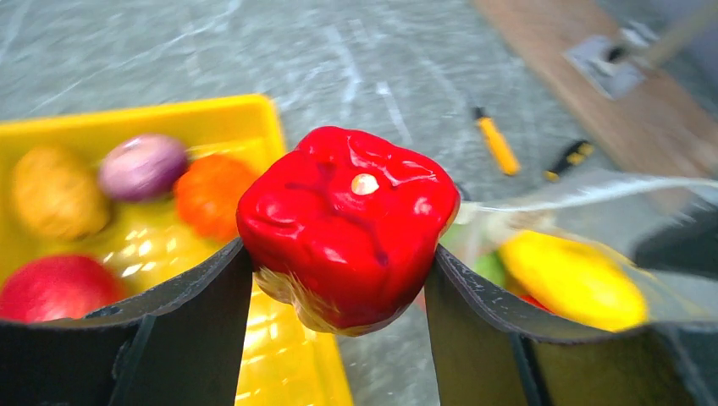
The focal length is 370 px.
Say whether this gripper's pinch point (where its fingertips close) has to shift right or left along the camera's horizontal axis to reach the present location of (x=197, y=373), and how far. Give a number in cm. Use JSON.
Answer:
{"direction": "left", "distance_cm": 3.2}

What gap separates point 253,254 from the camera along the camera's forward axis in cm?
12.6

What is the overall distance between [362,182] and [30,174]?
325 millimetres

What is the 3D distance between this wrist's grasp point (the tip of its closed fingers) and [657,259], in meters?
0.173

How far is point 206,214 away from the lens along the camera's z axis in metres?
0.310

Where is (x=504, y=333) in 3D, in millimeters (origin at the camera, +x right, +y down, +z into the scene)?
(26, 23, 64)

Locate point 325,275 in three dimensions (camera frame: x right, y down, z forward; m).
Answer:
(-0.010, 0.021, 0.108)

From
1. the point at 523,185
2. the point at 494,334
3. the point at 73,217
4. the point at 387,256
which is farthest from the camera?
the point at 523,185

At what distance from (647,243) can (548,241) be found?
88 millimetres

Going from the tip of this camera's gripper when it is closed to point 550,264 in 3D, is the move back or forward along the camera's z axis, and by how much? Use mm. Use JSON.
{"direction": "forward", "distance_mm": 130}

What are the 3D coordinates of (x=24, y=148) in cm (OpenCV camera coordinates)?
(-28.4, -4.8, 30.7)

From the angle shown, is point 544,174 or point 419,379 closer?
point 419,379

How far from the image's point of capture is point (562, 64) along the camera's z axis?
55.2 centimetres

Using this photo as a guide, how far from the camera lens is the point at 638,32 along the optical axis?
506 millimetres

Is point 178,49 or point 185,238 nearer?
point 185,238

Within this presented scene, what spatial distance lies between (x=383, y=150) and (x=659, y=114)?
0.631 m

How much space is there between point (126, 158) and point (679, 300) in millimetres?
635

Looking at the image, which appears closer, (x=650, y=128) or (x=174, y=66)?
(x=174, y=66)

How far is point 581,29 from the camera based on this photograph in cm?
59.2

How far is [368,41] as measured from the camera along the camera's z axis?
50.5 cm

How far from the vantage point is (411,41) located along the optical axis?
520mm

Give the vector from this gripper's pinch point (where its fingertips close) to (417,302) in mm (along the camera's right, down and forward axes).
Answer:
(69, 84, 233)

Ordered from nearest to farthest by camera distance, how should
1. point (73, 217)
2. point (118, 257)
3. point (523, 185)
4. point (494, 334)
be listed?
1. point (494, 334)
2. point (73, 217)
3. point (118, 257)
4. point (523, 185)

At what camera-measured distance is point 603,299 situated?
25.6 centimetres

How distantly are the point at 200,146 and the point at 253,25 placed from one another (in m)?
0.197

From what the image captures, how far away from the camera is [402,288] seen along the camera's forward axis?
0.114m

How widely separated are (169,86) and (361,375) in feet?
1.239
